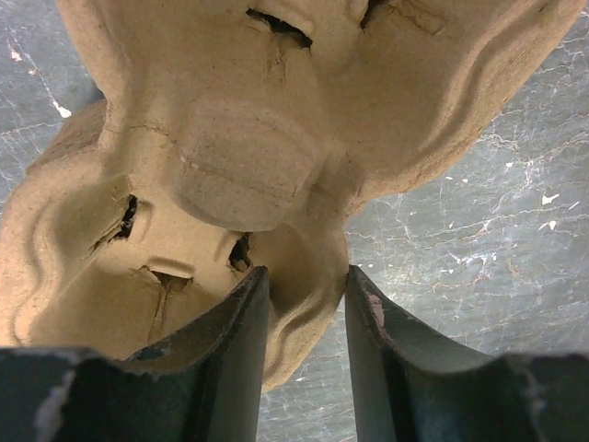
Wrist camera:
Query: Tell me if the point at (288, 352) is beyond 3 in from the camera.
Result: Yes
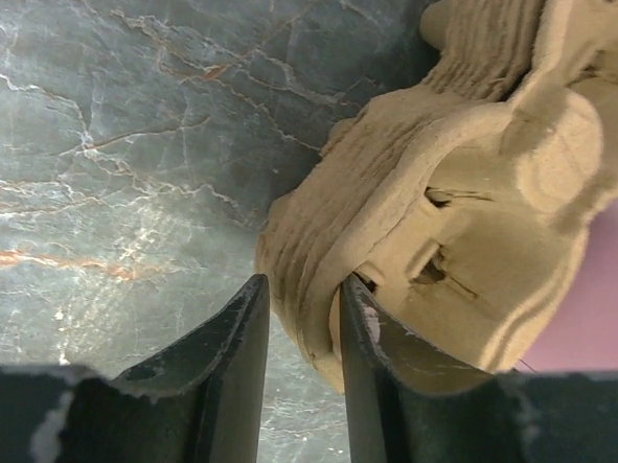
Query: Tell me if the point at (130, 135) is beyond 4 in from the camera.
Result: Yes
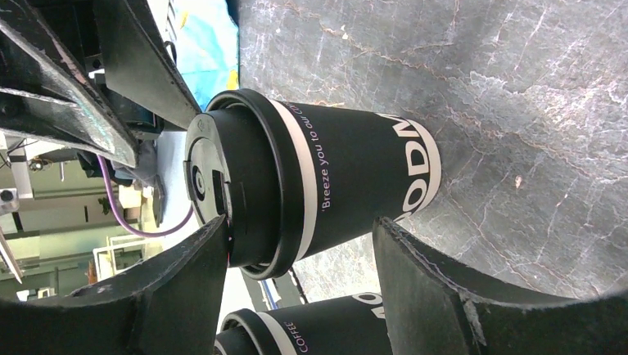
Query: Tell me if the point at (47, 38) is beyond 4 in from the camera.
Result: Yes
